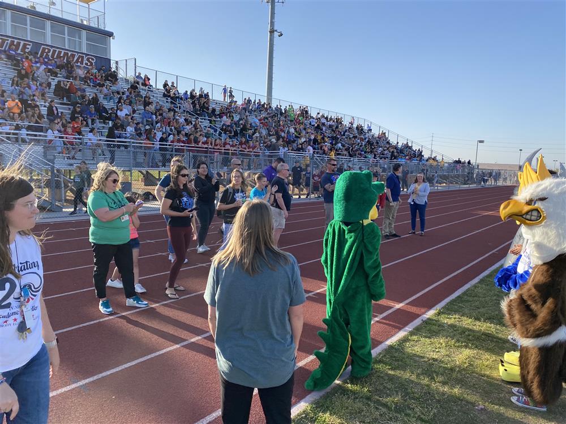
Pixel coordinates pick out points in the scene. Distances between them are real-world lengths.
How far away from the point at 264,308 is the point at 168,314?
11.1 feet

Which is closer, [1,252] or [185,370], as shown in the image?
[1,252]

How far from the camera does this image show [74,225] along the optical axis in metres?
10.7

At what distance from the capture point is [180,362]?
390 cm

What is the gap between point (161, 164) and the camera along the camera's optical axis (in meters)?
14.7

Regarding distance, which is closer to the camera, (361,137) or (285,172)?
(285,172)

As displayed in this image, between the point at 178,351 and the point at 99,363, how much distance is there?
2.48 ft

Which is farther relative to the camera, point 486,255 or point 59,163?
point 59,163

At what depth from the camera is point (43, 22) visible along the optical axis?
2461 cm

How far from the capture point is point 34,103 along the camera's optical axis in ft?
50.7

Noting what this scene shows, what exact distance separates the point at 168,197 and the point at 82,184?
8.04 metres

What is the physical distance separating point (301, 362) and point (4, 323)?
279cm

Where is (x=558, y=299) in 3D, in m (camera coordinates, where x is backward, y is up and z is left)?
(-3.00, -0.67, -2.11)

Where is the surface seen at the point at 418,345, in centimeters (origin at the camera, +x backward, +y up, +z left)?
(-433, -148, -150)

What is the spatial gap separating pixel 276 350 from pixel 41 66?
22205mm

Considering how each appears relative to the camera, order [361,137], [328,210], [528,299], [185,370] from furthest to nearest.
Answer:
[361,137]
[328,210]
[185,370]
[528,299]

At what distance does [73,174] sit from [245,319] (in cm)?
1383

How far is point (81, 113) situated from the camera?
16.9m

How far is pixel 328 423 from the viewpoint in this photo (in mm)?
3000

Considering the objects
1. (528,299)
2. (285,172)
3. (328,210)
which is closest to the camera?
(528,299)

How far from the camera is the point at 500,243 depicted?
10.8 metres

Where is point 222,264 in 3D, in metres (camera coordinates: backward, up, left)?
(-2.15, -0.29, 0.33)

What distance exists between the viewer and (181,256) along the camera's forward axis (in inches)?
218
